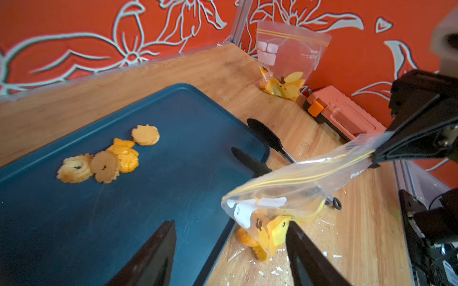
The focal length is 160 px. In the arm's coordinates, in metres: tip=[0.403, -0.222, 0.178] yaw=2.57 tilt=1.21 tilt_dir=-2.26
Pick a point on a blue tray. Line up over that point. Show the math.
Blue tray: at (173, 198)
Spot straight below the gripper: (196, 261)
Error right in the image ≈ -0.045 m
Error up in the image ≈ 0.071 m
Image right, in the arm's axes = (cos(yaw), sin(yaw)) = (cos(2.57), sin(2.57)) = (-0.841, 0.541)
Image up, in the arm's axes = (-sin(yaw), cos(yaw)) = (-0.541, -0.841)
Move = error right × image right + error up × image up = -0.045 × (-0.841, 0.541) + 0.071 × (-0.541, -0.841) = (-0.001, -0.084) m
New position = tip + move = (0.403, -0.222) + (-0.001, -0.084) = (0.402, -0.306) m
Distance to move = √((-0.001)² + (-0.084)²) = 0.084 m
Lined up already (within 0.02 m)? 0.084 ≥ 0.02, so no
